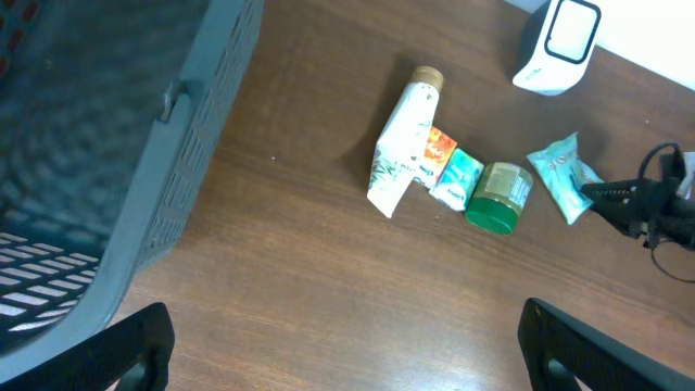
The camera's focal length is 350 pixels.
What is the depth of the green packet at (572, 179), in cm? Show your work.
Physical size ~ 10.9 cm
Endpoints: (551, 144), (589, 206)
Size in pixels = sqrt((589 - 551)**2 + (206 - 144)**2) = 73 px
Depth = focal length * physical size / size in pixels = 350 * 10.9 / 73 = 52.3 cm
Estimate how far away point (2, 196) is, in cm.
37.6
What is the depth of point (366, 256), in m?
0.480
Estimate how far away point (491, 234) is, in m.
0.524
